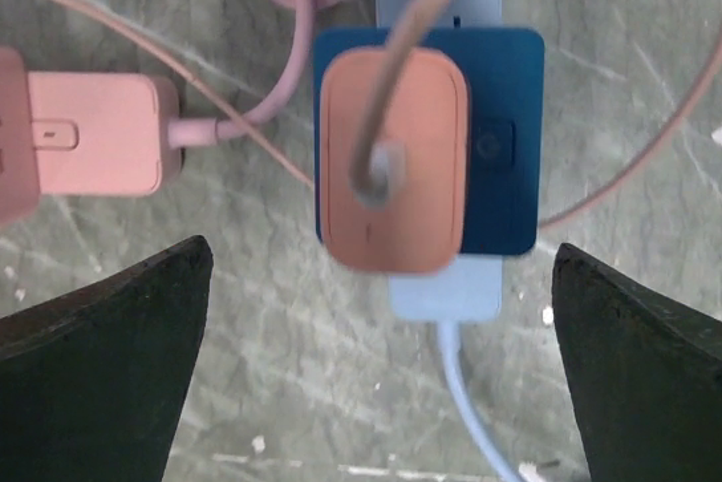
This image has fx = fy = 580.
Pulling the dark blue cube socket at pixel (501,148) to centre it in the picture: is the leading edge its right or left side?
left
Which way, right or left, should the view swing so the shot moves off the salmon-pink plug at pixel (392,157) and onto the dark blue cube socket at pixel (501,148)?
right
With +z pointing forward from the camera, does the salmon-pink plug at pixel (392,157) have the lesser z coordinate compared with the light blue power strip at pixel (447,294)?
yes
If both were the same real size, which would look bigger in the photo: the dark blue cube socket at pixel (501,148) or the light blue power strip at pixel (447,294)?
the dark blue cube socket
If you rotated this photo by 180 degrees, would the light blue power strip at pixel (447,294) be the higher of the two, compared with the salmon-pink plug at pixel (392,157)?
yes
